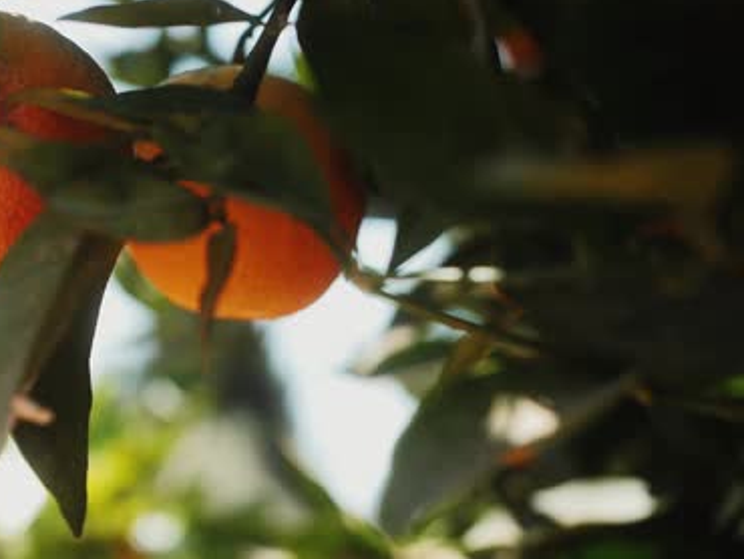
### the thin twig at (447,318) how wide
Approximately 0.3 cm

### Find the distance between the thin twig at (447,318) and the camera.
Approximately 41.7 cm

